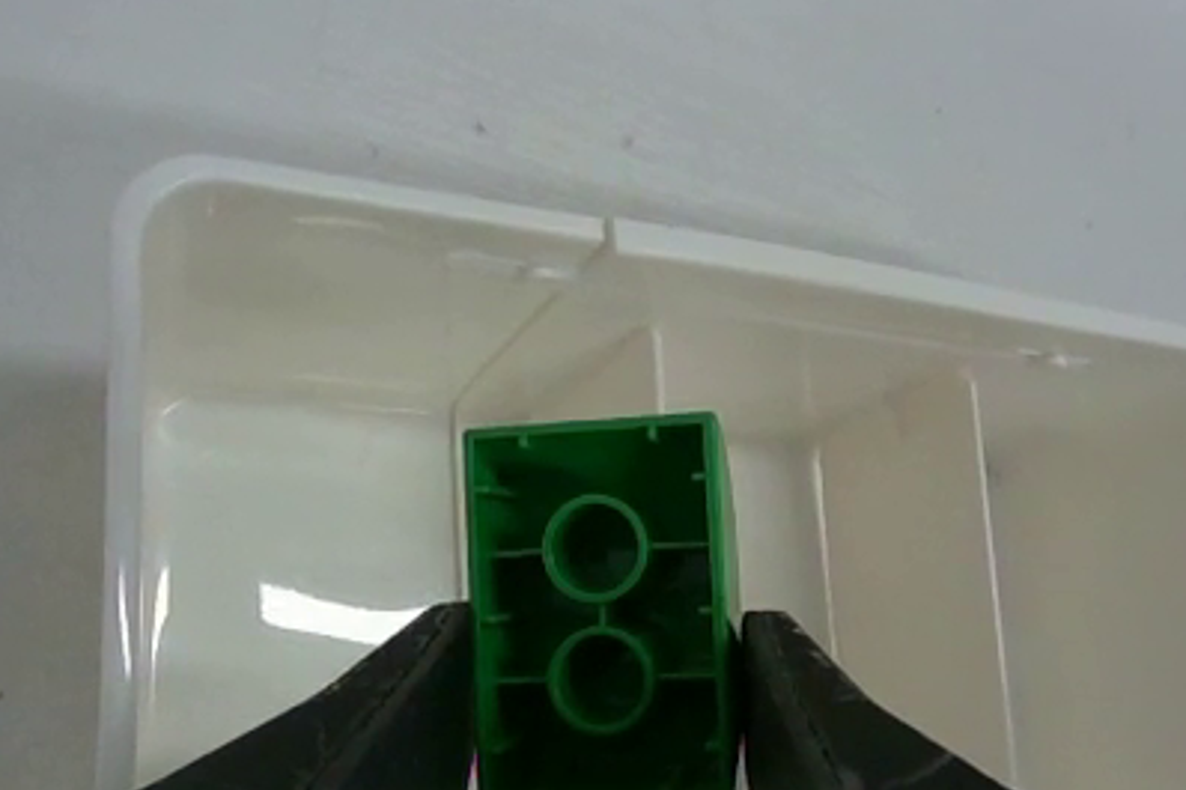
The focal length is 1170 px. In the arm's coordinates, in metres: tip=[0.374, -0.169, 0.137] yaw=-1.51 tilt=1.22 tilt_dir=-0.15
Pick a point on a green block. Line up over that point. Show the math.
Green block: at (594, 520)
Going straight down, the gripper lands at: (625, 635)
Gap right in the image ≈ -0.007 m
Gap up in the image ≈ 0.012 m
Image right, in the arm's axes = (cos(yaw), sin(yaw)) = (cos(-1.51), sin(-1.51)) = (0.061, -0.998)
Image up, in the arm's axes = (-sin(yaw), cos(yaw)) = (0.998, 0.061)
Move = gap right * image right + gap up * image up = -0.007 * (0.061, -0.998) + 0.012 * (0.998, 0.061) = (0.012, 0.008) m
Target = tip + move = (0.374, -0.169) + (0.012, 0.008) = (0.386, -0.161) m
Length of the move = sqrt(0.012^2 + 0.008^2) = 0.014 m
Lined up to begin with (within 0.02 m)? 0.014 < 0.02, so yes
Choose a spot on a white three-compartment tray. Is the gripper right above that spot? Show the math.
White three-compartment tray: at (1026, 508)
Going straight down, the gripper lands at: (625, 635)
Gap right in the image ≈ 0.200 m
Gap up in the image ≈ 0.072 m
Image right, in the arm's axes = (cos(yaw), sin(yaw)) = (cos(-1.51), sin(-1.51)) = (0.061, -0.998)
Image up, in the arm's axes = (-sin(yaw), cos(yaw)) = (0.998, 0.061)
Move = gap right * image right + gap up * image up = 0.200 * (0.061, -0.998) + 0.072 * (0.998, 0.061) = (0.084, -0.195) m
Target = tip + move = (0.374, -0.169) + (0.084, -0.195) = (0.458, -0.364) m
Length of the move = sqrt(0.084^2 + (-0.195)^2) = 0.212 m
Lined up (within 0.02 m)? 0.212 >= 0.02, so no
